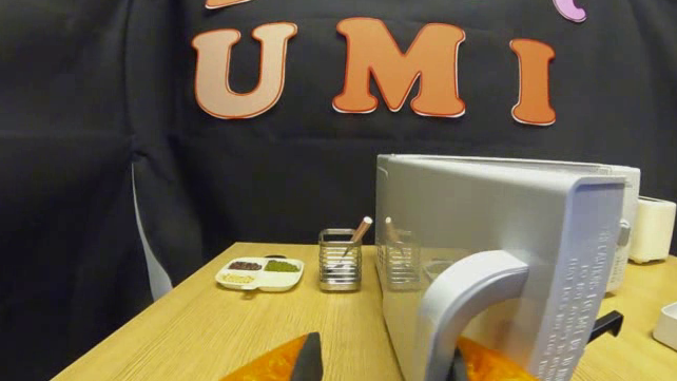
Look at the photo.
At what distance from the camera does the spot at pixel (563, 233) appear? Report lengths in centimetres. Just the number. 9.5
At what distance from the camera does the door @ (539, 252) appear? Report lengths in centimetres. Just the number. 10.5
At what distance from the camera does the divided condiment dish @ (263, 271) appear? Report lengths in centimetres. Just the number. 63.7
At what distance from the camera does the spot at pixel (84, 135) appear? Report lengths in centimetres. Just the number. 69.1
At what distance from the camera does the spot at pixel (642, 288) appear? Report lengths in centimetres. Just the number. 40.6
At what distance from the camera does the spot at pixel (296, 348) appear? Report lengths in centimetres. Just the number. 12.8
